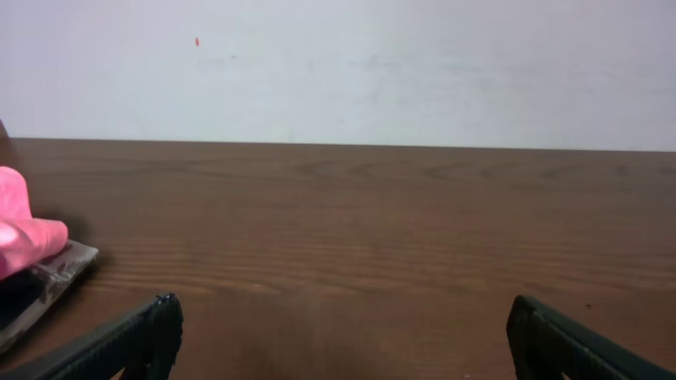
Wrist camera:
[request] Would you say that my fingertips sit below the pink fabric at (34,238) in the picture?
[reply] Yes
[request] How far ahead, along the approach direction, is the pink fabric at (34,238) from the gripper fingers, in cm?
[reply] 13.2cm
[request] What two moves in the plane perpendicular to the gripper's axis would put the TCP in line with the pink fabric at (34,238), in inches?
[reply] Left: 8.6in / down: 2.6in
